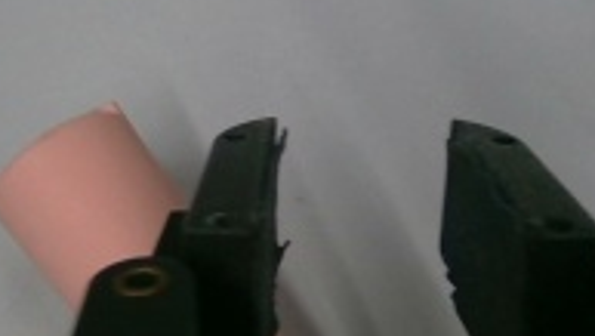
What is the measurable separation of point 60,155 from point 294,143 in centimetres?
5.8

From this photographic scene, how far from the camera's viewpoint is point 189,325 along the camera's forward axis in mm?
64

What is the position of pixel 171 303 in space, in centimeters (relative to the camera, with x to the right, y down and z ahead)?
(-1.2, 1.3, 6.6)

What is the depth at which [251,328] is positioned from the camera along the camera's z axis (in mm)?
76

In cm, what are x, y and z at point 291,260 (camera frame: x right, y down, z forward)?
(-0.1, 2.0, 14.9)

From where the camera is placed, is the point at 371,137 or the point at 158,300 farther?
the point at 371,137

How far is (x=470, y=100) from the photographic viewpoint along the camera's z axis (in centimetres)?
16.1

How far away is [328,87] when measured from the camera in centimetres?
16.3

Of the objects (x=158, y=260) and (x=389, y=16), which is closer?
(x=158, y=260)

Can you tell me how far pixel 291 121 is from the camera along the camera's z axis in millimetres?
160

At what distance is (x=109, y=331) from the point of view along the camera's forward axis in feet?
0.205

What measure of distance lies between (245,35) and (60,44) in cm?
4.8

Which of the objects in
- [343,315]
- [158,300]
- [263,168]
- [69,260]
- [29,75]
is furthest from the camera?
[29,75]

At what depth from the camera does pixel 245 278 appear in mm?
75

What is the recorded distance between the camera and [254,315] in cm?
7.6

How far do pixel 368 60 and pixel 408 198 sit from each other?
0.037 metres

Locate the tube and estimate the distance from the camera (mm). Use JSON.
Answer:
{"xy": [90, 217], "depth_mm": 117}
